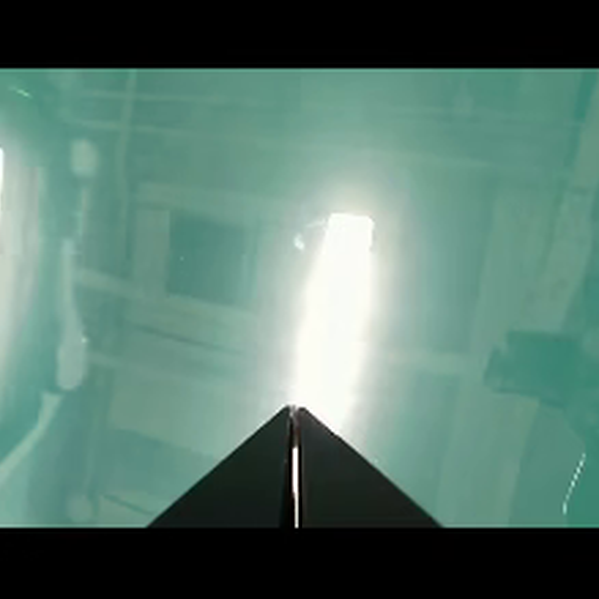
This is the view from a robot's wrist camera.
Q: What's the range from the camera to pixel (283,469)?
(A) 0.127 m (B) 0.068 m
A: A
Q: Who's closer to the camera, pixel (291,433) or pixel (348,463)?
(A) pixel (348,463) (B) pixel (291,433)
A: A
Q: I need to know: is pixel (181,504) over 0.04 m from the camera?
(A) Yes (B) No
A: A
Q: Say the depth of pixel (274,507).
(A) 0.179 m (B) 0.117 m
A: B
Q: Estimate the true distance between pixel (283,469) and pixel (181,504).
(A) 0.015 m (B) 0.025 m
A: B
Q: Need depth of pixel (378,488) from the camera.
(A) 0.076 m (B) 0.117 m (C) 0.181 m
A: B
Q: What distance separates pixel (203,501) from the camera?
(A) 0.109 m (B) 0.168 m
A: A
